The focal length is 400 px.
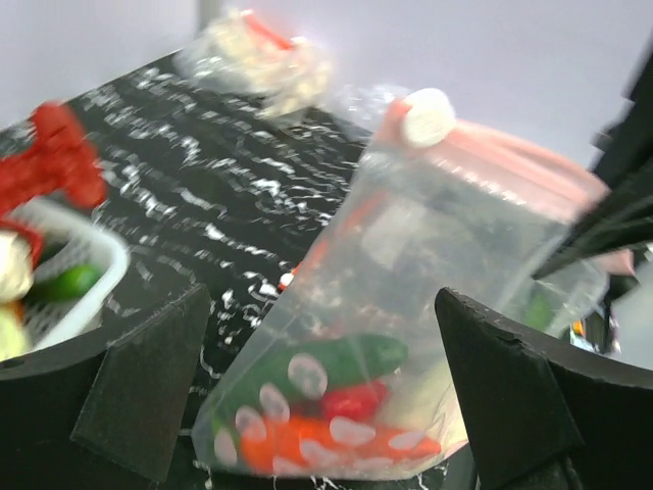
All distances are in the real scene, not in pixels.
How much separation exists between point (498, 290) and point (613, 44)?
0.586 m

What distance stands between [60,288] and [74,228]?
5.5 cm

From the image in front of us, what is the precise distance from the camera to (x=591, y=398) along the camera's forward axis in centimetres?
6.4

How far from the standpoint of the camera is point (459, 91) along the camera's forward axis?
27.94 inches

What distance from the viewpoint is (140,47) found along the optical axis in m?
0.720

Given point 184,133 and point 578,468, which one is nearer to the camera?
point 578,468

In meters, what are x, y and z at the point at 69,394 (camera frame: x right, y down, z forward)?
(-0.046, 0.026, 0.071)

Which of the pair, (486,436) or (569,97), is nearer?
(486,436)

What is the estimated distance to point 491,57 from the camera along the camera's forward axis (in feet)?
2.147

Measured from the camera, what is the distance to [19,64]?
0.539 m

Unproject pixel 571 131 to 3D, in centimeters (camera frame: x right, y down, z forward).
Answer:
(41.5, -20.0, 66.9)

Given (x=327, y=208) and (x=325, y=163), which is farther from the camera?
(x=325, y=163)

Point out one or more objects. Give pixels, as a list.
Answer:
- food (337,360)

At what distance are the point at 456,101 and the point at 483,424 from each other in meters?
0.718

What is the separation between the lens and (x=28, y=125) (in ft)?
1.878

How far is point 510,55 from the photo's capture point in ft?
2.103

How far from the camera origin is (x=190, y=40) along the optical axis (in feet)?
2.743

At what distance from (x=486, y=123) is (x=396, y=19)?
0.242m
